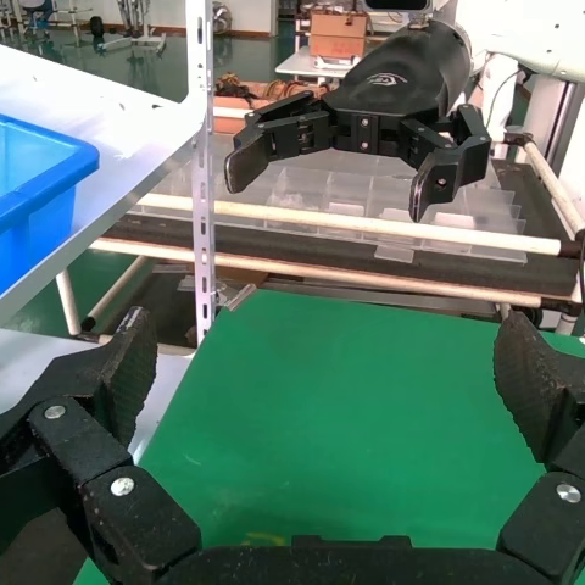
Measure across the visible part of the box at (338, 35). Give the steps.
Physical size ~ 29.4 cm
Endpoints: (311, 35), (366, 35)
Size in the image = 366 - 311 = 55 px
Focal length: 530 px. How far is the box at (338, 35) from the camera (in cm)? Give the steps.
Depth = focal length * physical size / size in the image = 530 * 29.4 / 55 = 283.3 cm
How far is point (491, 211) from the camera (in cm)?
102.6
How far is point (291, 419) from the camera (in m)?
0.581
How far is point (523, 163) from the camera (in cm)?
127.4
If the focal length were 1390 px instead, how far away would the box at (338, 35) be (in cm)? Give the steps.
Depth = focal length * physical size / size in the image = 1390 * 29.4 / 55 = 743.0 cm
